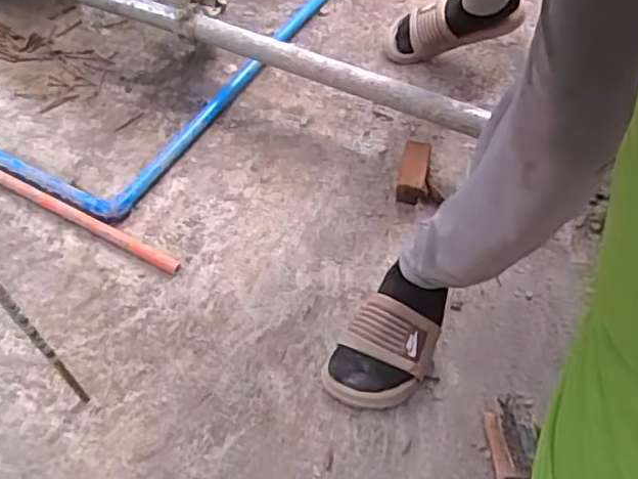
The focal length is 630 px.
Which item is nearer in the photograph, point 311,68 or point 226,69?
point 311,68

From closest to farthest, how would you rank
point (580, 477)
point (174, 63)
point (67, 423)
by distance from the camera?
point (580, 477) < point (67, 423) < point (174, 63)

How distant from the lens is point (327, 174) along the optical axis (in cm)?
109.2

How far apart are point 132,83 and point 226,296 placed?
52.6 centimetres

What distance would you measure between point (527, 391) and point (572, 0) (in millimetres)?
551

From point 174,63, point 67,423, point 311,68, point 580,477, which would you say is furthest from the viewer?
point 174,63

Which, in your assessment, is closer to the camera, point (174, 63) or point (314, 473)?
point (314, 473)

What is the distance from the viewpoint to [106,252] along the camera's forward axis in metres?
0.938

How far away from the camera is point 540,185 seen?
54.2cm

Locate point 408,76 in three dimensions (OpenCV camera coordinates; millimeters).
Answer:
(176, -331, 1277)

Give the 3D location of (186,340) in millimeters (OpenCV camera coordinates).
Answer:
(-185, 137, 868)

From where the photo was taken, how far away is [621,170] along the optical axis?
270 millimetres

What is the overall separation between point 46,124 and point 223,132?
0.329 meters

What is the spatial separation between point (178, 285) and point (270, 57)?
460mm

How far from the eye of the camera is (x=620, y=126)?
0.490m

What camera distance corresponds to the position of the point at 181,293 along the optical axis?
0.913 m

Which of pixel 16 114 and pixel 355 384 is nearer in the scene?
pixel 355 384

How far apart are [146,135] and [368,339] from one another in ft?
1.823

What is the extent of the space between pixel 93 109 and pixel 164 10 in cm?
22.8

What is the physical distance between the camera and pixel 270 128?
1.150 meters

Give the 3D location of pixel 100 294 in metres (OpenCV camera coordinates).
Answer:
(-0.317, 0.078, 0.893)

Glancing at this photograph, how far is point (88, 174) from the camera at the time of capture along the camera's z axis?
1041 millimetres

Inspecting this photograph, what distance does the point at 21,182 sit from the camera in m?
0.980
